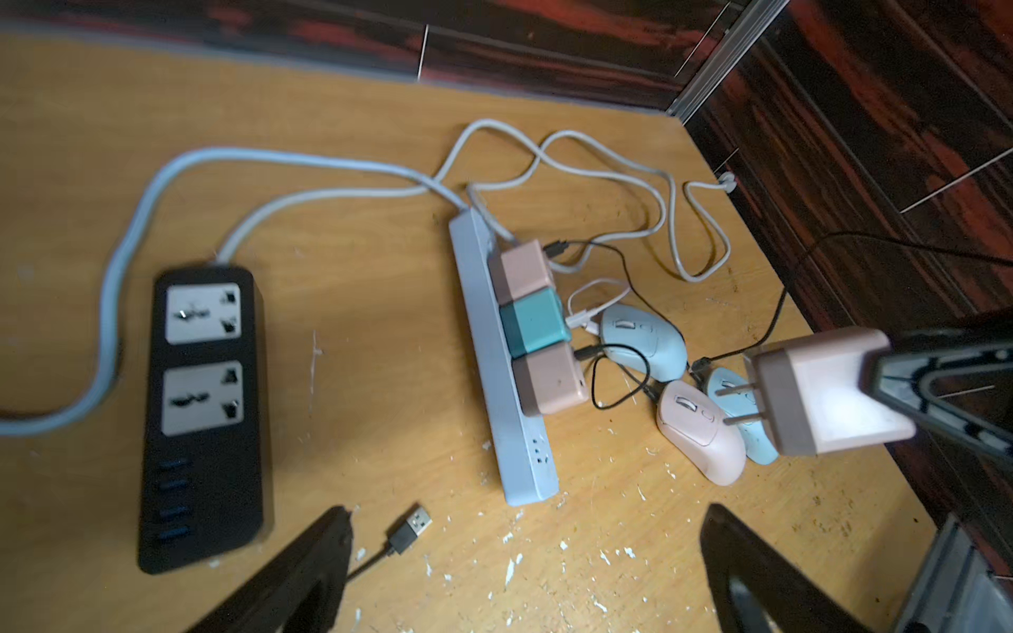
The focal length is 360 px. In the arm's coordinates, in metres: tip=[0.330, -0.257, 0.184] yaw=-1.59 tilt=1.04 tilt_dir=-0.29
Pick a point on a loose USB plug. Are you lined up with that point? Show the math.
Loose USB plug: at (411, 525)
Going straight down, the gripper lands at: (410, 527)
Gap right in the picture ≈ 0.001 m
Gap up in the picture ≈ 0.001 m
Picture right, in the arm's axes = (cos(yaw), sin(yaw)) = (cos(-1.59), sin(-1.59)) = (-0.019, -1.000)
Picture up, in the arm's axes = (-sin(yaw), cos(yaw)) = (1.000, -0.019)
Move = gap right * picture right + gap up * picture up = 0.001 * (-0.019, -1.000) + 0.001 * (1.000, -0.019) = (0.001, -0.001) m
Goal = tip + move = (0.330, -0.257) + (0.001, -0.001) = (0.331, -0.258) m
Distance to move = sqrt(0.001^2 + (-0.001)^2) = 0.001 m
Lined up (within 0.02 m)? 0.001 < 0.02, so yes
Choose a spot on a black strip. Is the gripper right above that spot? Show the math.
Black strip: at (204, 412)
Going straight down, the gripper lands at: (410, 527)
Gap right in the picture ≈ -0.121 m
Gap up in the picture ≈ 0.051 m
Picture right, in the arm's axes = (cos(yaw), sin(yaw)) = (cos(-1.59), sin(-1.59)) = (-0.019, -1.000)
Picture up, in the arm's axes = (-sin(yaw), cos(yaw)) = (1.000, -0.019)
Move = gap right * picture right + gap up * picture up = -0.121 * (-0.019, -1.000) + 0.051 * (1.000, -0.019) = (0.053, 0.120) m
Goal = tip + move = (0.330, -0.257) + (0.053, 0.120) = (0.383, -0.137) m
Distance to move = sqrt(0.053^2 + 0.120^2) = 0.131 m
Lined up (within 0.02 m)? 0.131 >= 0.02, so no
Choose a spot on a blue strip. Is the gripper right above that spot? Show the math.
Blue strip: at (525, 466)
Going straight down, the gripper lands at: (410, 527)
Gap right in the picture ≈ 0.063 m
Gap up in the picture ≈ 0.033 m
Picture right, in the arm's axes = (cos(yaw), sin(yaw)) = (cos(-1.59), sin(-1.59)) = (-0.019, -1.000)
Picture up, in the arm's axes = (-sin(yaw), cos(yaw)) = (1.000, -0.019)
Move = gap right * picture right + gap up * picture up = 0.063 * (-0.019, -1.000) + 0.033 * (1.000, -0.019) = (0.032, -0.064) m
Goal = tip + move = (0.330, -0.257) + (0.032, -0.064) = (0.362, -0.321) m
Distance to move = sqrt(0.032^2 + (-0.064)^2) = 0.072 m
Lined up (within 0.02 m)? 0.072 >= 0.02, so no
